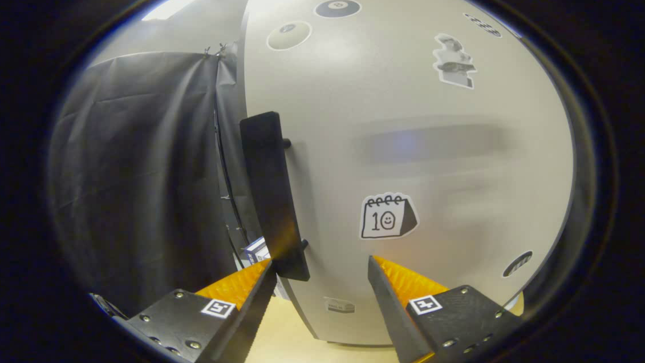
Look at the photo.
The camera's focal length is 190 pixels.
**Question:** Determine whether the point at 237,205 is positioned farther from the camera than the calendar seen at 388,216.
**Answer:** yep

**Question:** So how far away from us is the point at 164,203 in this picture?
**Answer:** about 332 millimetres

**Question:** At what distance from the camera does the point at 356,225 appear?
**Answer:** about 131 millimetres

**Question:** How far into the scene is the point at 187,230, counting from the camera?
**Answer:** about 391 millimetres

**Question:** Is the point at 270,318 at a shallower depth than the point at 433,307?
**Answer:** nope

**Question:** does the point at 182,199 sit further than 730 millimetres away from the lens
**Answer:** nope

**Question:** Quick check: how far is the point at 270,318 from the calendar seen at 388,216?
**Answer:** about 629 millimetres

